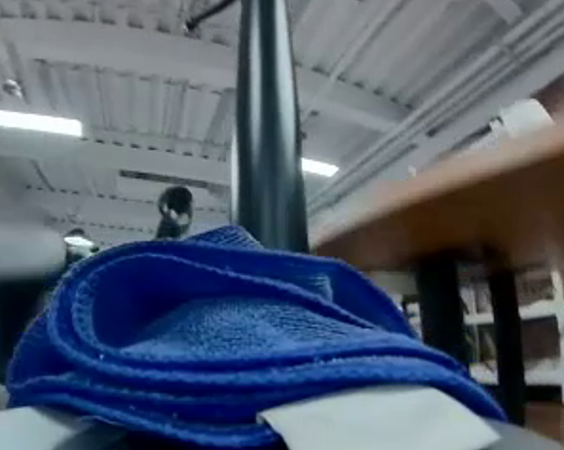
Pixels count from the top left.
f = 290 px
Estimate the camera's range to the point at (x=443, y=42). Use feet. Leave out the unit. 6.8
The point at (x=388, y=149) and the point at (x=141, y=365): which one is nearer to the camera? point at (x=141, y=365)
is the point at (x=426, y=147) nearer to camera compared to the point at (x=143, y=384) no
From where the camera sits, does the point at (x=44, y=168) lie nearer than the point at (x=166, y=280)? no
